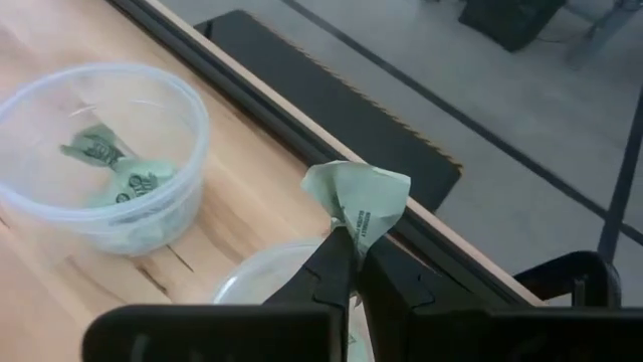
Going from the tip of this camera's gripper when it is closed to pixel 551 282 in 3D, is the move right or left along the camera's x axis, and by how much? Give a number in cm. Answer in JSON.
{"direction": "right", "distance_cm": 18.8}

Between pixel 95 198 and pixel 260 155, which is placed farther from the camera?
pixel 260 155

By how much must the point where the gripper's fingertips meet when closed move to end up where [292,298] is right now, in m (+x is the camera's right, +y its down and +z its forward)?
(-0.016, 0.003, -0.048)

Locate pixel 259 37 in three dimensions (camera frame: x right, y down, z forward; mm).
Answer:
(-329, -762, 1711)

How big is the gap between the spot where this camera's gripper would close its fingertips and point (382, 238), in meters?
0.017

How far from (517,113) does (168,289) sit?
205.6cm

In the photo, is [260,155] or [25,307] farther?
[260,155]

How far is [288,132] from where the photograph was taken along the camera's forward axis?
0.285 meters

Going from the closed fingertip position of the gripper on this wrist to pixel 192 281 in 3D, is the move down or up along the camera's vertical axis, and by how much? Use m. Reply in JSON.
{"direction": "down", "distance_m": 0.048}

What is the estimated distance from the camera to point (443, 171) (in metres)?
1.483

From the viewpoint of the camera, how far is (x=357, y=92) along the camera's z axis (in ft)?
5.377

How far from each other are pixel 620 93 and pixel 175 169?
289.1cm

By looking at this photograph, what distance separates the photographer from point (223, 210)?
9.84 inches

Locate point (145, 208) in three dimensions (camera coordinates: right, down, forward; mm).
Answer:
(-84, 12, 155)

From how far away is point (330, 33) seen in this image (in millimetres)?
1896

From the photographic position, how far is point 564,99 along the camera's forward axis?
6.492 feet

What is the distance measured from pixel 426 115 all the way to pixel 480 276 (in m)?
1.537

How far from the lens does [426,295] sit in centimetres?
6.1

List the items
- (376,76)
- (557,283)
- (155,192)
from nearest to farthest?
(155,192)
(557,283)
(376,76)

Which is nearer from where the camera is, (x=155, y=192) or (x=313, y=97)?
(x=155, y=192)

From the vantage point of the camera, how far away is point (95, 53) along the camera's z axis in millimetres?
309

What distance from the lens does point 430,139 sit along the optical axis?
1.573m

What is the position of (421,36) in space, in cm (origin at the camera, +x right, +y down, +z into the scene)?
(63.0, -92.5, 205.8)

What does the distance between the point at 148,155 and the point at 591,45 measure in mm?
2916

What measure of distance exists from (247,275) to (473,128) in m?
1.763

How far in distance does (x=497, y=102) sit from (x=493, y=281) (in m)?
1.884

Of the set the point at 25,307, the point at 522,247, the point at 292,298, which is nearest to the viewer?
the point at 292,298
